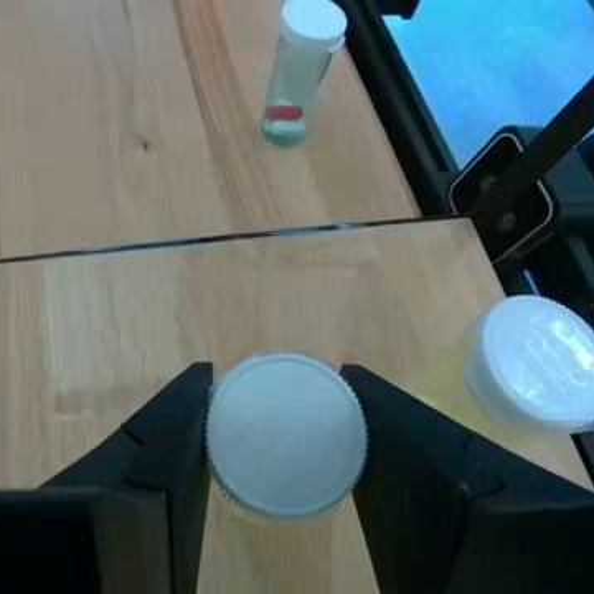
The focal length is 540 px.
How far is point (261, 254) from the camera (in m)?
0.176
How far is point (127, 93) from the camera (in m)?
0.265
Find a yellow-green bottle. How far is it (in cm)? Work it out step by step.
Pixel: (545, 363)
Opposite edges: (472, 326), (561, 431)
Size in the image = √((561 - 472)² + (431 - 326)²) = 138 px
Actual size ≈ 2.4 cm
Depth = focal length · actual size / size in the image = 540 · 2.4 / 138 = 9.4 cm
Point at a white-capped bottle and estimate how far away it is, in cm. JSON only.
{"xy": [286, 433], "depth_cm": 8.7}
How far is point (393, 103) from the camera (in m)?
0.284
